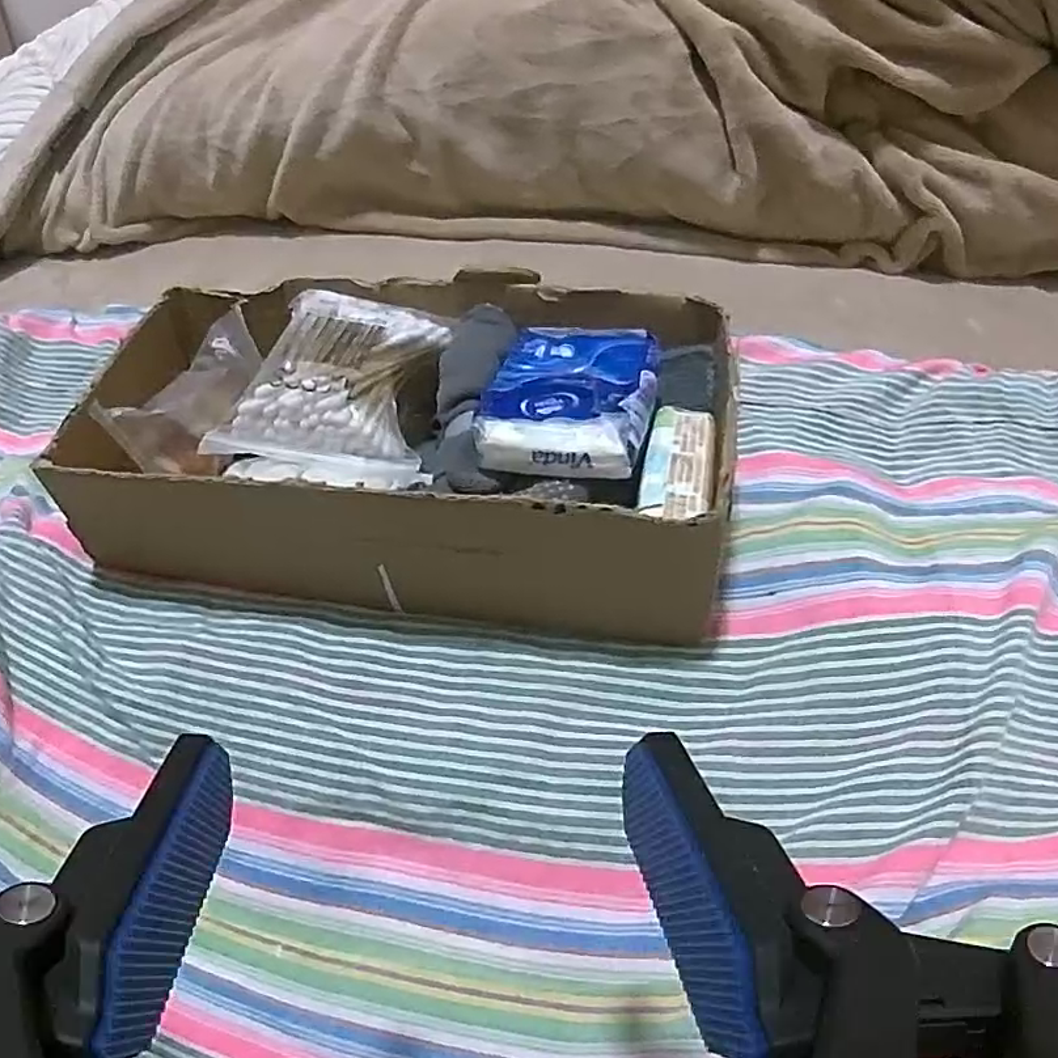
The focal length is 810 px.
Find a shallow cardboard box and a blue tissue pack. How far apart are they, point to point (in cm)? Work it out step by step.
Shallow cardboard box: pixel (617, 572), depth ≈ 24.2 cm
Blue tissue pack: pixel (572, 396), depth ≈ 27.2 cm
Difference across the image ≈ 6.0 cm
Depth difference = 27.2 - 24.2 = 3.0 cm
Total distance = sqrt(difference across the image^2 + depth difference^2) = sqrt(6.0^2 + 3.0^2) = 6.7 cm
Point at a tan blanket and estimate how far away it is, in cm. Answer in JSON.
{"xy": [849, 0], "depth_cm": 36.7}
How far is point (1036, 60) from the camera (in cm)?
34.9
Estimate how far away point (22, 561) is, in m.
0.320
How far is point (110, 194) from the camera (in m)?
0.596
